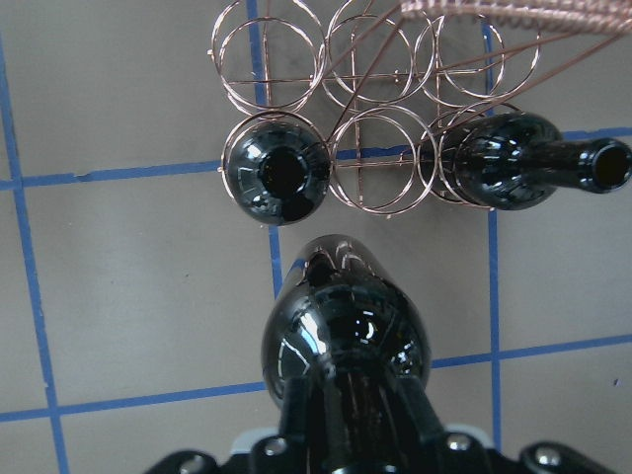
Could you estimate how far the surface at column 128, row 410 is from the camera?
0.49 m
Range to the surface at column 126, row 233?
0.46 m
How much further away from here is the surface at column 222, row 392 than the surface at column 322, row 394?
0.35 m
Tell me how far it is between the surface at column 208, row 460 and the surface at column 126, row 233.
0.40 m
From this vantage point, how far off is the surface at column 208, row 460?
0.11 m
